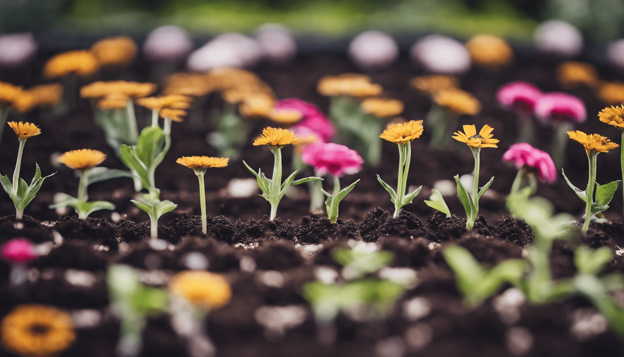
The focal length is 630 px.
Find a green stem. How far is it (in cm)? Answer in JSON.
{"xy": [589, 188], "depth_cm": 78.5}
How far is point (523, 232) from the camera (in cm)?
79.8
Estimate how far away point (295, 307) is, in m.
0.660
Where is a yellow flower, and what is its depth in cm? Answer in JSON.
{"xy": [201, 289], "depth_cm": 57.4}
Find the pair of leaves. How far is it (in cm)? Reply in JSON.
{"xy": [82, 206], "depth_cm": 77.6}
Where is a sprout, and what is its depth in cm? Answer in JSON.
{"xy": [404, 160], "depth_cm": 79.3}
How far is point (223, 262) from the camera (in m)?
0.712
